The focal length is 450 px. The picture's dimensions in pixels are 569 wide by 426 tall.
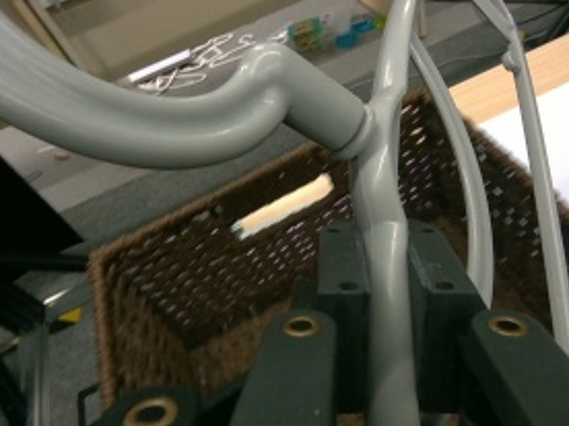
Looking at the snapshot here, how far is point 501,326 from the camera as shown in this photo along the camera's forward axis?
0.07m

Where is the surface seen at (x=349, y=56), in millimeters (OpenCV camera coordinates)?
(266, -632, 1800)

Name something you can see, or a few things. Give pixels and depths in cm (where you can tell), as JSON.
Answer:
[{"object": "grey hanger", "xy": [388, 287]}, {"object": "basket", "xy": [213, 287], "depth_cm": 35.9}]

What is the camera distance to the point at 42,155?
1.98 m

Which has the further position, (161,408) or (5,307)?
(5,307)

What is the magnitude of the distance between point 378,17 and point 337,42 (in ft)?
0.68

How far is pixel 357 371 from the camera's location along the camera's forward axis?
0.253 feet

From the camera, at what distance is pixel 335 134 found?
0.09 meters

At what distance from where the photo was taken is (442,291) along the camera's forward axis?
74 millimetres

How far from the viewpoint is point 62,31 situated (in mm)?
1366

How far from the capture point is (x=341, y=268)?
0.08m

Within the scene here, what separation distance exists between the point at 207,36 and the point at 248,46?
1.918ft

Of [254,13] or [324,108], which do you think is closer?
[324,108]

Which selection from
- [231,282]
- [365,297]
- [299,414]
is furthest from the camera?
[231,282]

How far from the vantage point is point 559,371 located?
56 mm

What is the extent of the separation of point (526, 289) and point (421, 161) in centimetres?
12.4

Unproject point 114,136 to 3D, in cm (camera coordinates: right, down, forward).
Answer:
(-2.4, -1.1, 6.8)

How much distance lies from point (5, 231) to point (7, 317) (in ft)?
0.90
